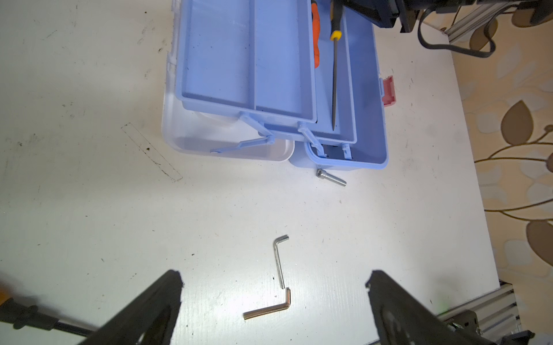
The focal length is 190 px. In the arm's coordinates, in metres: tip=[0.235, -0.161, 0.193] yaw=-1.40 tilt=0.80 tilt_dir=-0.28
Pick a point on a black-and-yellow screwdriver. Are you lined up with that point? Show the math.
Black-and-yellow screwdriver: at (334, 83)
Going straight down, the gripper lands at: (217, 244)
Error right in the image ~ 0.136 m
Error up in the image ~ 0.205 m
Image right, in the arm's axes = (cos(yaw), sin(yaw)) = (cos(-1.40), sin(-1.40)) = (0.170, -0.985)
Image up, in the arm's axes = (-sin(yaw), cos(yaw)) = (0.985, 0.170)
Move = error right * image right + error up * image up = 0.136 * (0.170, -0.985) + 0.205 * (0.985, 0.170) = (0.225, -0.099) m
New position = tip + move = (0.235, -0.161) + (0.225, -0.099) = (0.460, -0.260) m
Distance to move = sqrt(0.225**2 + (-0.099)**2) = 0.246 m
Lined up (within 0.02 m)? 0.246 >= 0.02, so no
